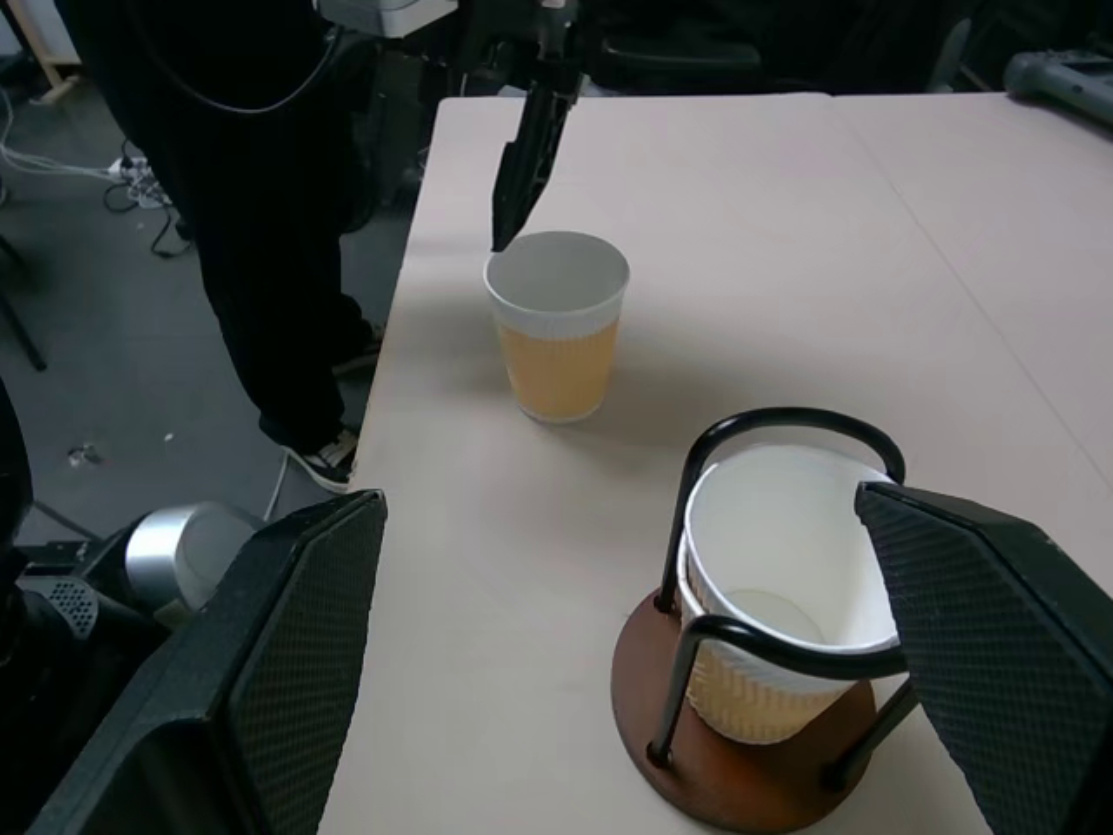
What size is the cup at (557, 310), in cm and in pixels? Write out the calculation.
Real size: about 10.4 cm
Edges: (557, 232), (557, 421)
Size in pixels = 421 - 232 = 189 px
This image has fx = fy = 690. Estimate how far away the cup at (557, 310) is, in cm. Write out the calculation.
Depth = focal length * real size / size in pixels = 690 * 10.4 / 189 = 38.0 cm
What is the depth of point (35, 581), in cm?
37.7
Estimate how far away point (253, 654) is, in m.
0.063
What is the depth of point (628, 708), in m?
0.278
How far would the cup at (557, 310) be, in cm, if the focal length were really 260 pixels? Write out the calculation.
Depth = focal length * real size / size in pixels = 260 * 10.4 / 189 = 14.3 cm
